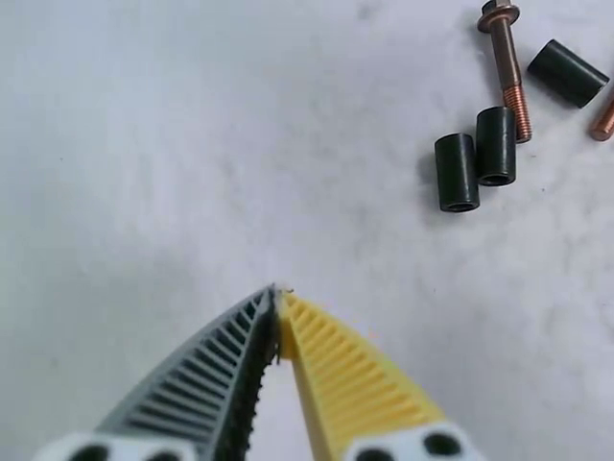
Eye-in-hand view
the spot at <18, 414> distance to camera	0.196 metres.
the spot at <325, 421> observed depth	0.086 metres.
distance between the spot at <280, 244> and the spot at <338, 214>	0.032 metres.
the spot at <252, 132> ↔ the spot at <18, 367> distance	0.158 metres.
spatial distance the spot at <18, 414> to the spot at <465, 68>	0.273 metres.
